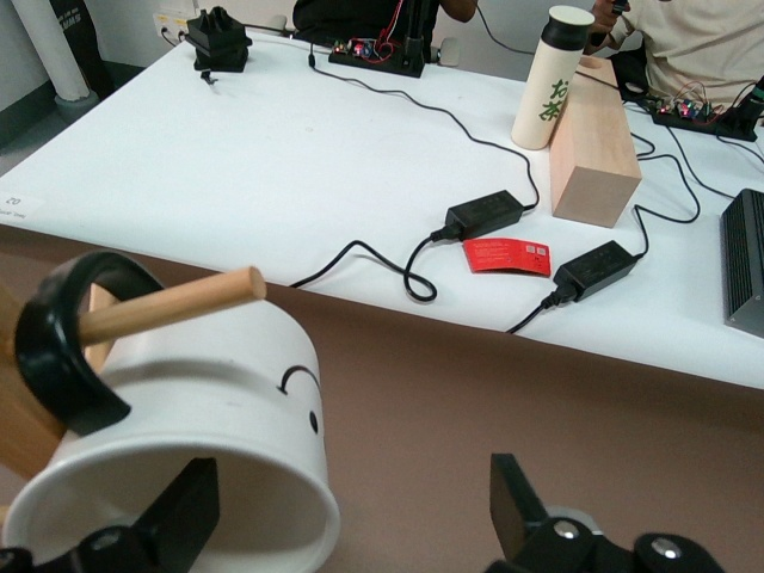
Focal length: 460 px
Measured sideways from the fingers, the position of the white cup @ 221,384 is 0.040 m left.
